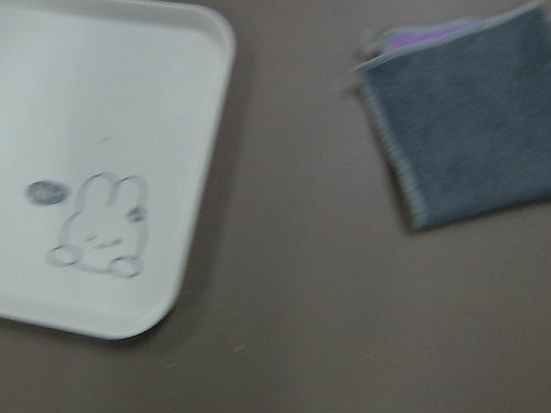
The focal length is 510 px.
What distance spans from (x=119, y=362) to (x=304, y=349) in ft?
0.36

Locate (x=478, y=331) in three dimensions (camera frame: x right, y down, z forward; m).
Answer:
(0.120, 0.074, 0.309)

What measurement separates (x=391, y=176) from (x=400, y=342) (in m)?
0.10

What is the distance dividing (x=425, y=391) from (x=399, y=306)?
0.164ft

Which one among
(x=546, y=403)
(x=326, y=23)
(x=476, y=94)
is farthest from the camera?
(x=326, y=23)

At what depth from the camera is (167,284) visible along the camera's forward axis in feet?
1.01

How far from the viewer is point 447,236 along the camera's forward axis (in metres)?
0.32

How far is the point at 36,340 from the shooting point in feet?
0.98

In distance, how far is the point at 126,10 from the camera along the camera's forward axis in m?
0.35

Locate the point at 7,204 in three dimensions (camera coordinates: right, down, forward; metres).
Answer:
(-0.176, -0.001, 0.326)

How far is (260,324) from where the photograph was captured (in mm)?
304

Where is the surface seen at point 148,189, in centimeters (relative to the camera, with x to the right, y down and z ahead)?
(-8.2, -1.1, 32.4)

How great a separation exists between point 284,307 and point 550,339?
157mm

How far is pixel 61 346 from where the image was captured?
0.978 ft

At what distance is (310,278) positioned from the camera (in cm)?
31.0

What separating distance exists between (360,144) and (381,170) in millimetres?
22

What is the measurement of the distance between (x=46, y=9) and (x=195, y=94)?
13.2 centimetres

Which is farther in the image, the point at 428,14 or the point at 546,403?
the point at 428,14

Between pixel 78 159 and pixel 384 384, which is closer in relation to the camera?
pixel 384 384

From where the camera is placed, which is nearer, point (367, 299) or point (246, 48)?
point (367, 299)

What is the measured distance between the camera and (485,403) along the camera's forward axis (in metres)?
0.30

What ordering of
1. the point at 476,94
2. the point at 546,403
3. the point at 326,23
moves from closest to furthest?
1. the point at 546,403
2. the point at 476,94
3. the point at 326,23

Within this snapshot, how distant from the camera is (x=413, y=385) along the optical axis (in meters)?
0.30
